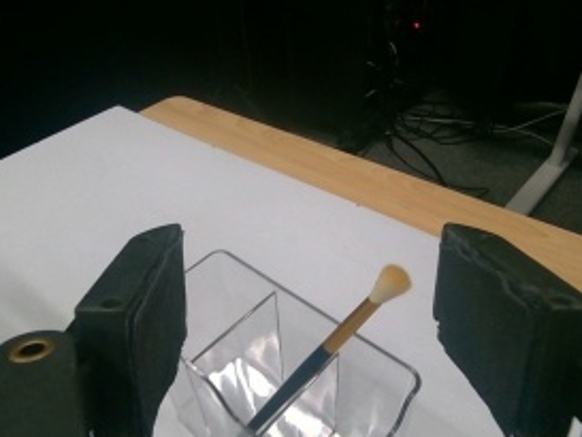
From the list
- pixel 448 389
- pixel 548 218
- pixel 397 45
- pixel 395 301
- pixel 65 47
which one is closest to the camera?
pixel 448 389

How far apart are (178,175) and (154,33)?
88.4 centimetres

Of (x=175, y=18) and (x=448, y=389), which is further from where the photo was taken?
(x=175, y=18)

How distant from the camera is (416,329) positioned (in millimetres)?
332

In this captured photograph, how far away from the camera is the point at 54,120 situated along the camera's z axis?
1.05m

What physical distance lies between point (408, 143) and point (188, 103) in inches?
50.27

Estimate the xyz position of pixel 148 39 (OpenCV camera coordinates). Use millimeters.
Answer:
(-378, -473, 1213)

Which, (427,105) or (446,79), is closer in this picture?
(446,79)

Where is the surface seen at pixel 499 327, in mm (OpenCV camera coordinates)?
(34, 18, 77)

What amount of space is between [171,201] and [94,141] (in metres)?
0.18

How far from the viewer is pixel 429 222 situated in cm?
45.1

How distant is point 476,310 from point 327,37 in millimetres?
1610

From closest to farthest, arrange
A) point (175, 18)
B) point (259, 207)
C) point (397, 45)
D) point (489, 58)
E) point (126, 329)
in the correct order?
1. point (126, 329)
2. point (259, 207)
3. point (175, 18)
4. point (489, 58)
5. point (397, 45)

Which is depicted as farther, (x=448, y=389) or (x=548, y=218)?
(x=548, y=218)

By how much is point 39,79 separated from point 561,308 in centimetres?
114.5

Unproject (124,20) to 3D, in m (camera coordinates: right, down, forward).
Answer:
(-0.413, -0.492, 1.136)

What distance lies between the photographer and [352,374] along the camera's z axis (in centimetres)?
22.4

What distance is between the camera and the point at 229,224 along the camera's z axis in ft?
1.41

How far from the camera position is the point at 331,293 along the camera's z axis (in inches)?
14.21

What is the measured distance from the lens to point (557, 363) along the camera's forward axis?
6.9cm

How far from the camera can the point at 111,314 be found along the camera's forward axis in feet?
0.21

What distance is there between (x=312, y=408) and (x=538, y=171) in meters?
1.59

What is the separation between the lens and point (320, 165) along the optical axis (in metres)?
0.54
